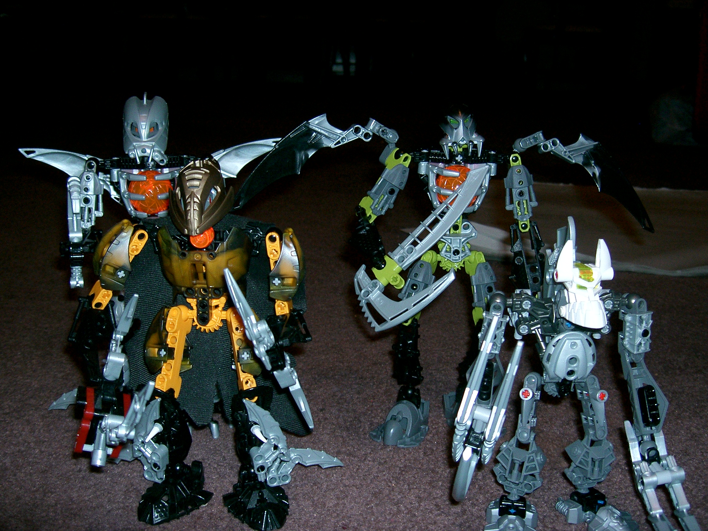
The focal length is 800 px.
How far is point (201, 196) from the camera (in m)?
0.440
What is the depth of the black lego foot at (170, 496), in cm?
48.6
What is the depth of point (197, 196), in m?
0.440
